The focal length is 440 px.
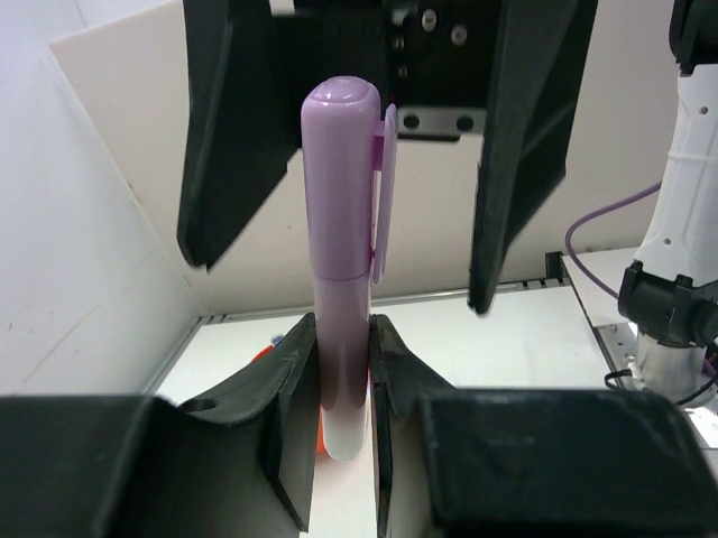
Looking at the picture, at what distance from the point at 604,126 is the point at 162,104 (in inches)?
28.30

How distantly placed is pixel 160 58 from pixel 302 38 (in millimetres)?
678

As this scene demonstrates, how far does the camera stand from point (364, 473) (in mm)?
514

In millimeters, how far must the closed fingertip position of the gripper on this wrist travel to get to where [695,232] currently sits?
401

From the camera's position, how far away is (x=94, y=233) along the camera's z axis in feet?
2.425

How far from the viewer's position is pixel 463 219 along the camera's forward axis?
0.789 meters

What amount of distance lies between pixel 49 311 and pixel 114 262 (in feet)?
0.493

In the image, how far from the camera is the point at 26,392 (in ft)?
1.953

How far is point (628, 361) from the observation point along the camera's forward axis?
543mm

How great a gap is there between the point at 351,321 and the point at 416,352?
0.575 meters

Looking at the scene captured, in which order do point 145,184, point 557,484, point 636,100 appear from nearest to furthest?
point 557,484 → point 636,100 → point 145,184

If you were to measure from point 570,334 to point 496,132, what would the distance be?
605 mm

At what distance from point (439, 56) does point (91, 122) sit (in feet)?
2.683

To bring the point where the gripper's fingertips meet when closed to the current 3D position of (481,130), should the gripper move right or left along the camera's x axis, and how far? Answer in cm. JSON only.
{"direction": "right", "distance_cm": 5.0}

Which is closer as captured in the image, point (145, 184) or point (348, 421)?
point (348, 421)

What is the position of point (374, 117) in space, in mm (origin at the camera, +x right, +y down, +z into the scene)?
(2, -31, 87)

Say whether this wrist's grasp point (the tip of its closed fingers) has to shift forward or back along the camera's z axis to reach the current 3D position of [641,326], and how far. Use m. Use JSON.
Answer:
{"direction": "forward", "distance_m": 0.329}

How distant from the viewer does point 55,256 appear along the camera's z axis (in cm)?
66.5

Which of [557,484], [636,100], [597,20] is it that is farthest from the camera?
[636,100]

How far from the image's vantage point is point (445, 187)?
76.2 cm

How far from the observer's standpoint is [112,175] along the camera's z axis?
2.601ft

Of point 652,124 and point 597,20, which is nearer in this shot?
point 597,20

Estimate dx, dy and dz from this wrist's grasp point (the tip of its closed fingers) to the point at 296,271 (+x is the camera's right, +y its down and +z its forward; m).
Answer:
(-0.127, -0.022, 0.742)

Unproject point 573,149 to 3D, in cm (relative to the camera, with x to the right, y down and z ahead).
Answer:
(33.9, -20.0, 69.7)

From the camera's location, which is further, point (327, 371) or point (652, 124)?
point (652, 124)

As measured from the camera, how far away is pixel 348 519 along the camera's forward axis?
18.57 inches

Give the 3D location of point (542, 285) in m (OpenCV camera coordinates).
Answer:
(0.322, 0.019, 0.781)
